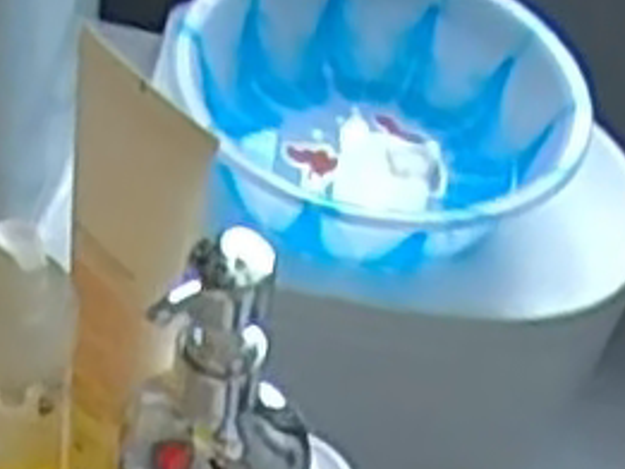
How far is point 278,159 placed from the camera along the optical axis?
1354mm

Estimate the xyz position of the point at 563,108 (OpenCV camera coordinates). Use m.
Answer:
(0.208, -0.104, 1.344)

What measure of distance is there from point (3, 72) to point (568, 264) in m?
0.478

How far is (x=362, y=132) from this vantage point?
1386mm

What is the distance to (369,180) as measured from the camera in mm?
1360

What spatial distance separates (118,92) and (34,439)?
0.137m

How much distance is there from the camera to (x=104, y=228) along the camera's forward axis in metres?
0.591

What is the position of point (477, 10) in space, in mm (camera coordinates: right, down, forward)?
(139, -189, 1373)

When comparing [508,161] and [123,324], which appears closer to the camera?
[123,324]

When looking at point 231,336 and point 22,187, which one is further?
point 22,187

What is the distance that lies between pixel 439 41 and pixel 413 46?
0.075 ft

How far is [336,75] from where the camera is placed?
1.394m

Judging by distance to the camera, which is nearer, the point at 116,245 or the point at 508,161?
the point at 116,245

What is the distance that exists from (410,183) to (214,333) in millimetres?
824

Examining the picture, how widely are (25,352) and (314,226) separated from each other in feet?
2.228

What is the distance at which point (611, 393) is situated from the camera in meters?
1.683

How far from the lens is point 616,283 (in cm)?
133.9

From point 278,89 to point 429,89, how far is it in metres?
0.132

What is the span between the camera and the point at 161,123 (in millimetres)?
557

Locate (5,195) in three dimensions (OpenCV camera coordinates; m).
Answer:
(-0.257, -0.033, 1.339)

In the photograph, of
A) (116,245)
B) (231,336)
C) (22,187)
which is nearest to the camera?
(231,336)

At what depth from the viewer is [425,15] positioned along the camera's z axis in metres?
1.382

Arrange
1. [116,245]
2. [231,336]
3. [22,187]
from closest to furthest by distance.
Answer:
[231,336]
[116,245]
[22,187]
